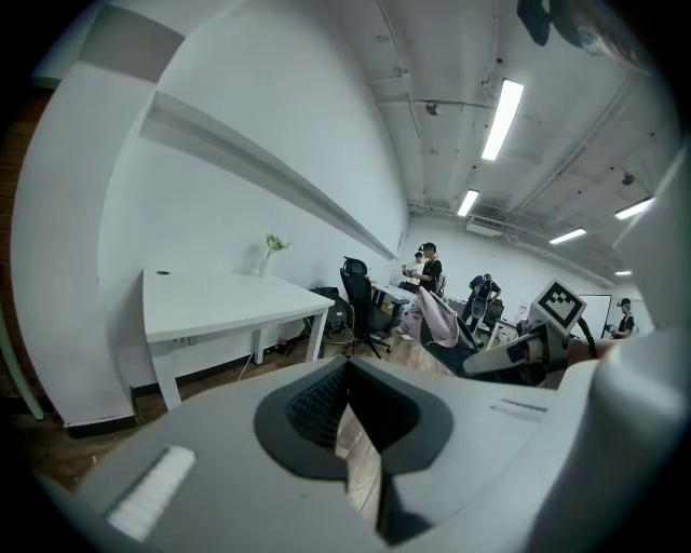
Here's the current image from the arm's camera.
What depth does the camera see pixel column 346, row 230 at? Give it in m. Just the number.

1.96

Where along the depth axis is pixel column 476, row 203, counting from the camera? Give it in m. Just the number.

3.31

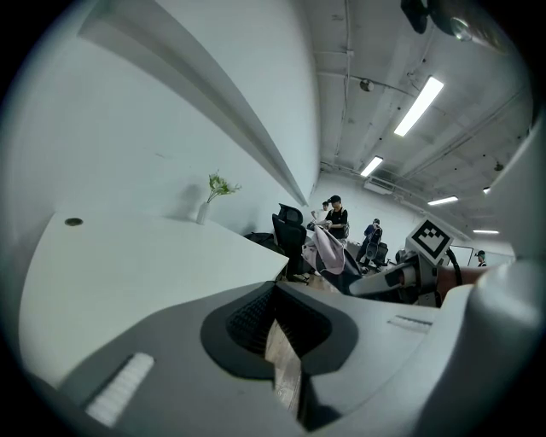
What depth does the camera see pixel column 232, row 166 at? Give it in m. Just the number.

0.87

Where along the depth axis is pixel column 182, row 154, counting from the camera? Give it in m. Just the number.

0.52

